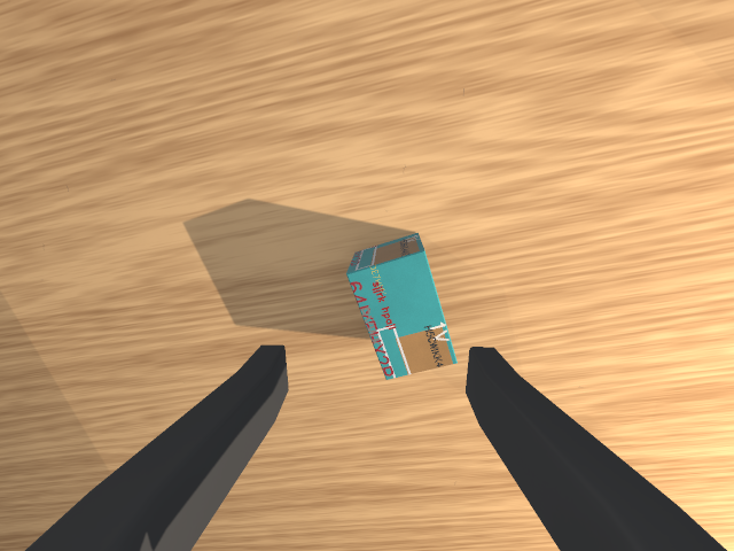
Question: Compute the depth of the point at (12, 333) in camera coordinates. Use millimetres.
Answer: Roughly 310 mm.

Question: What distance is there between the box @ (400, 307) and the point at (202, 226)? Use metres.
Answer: Roughly 0.174 m.

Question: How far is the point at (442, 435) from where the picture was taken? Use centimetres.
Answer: Roughly 31.3 cm.

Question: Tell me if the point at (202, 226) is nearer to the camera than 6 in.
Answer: No.

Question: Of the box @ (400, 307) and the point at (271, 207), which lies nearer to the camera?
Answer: The box @ (400, 307).

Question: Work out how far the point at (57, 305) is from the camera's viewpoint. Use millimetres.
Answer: Roughly 296 mm.

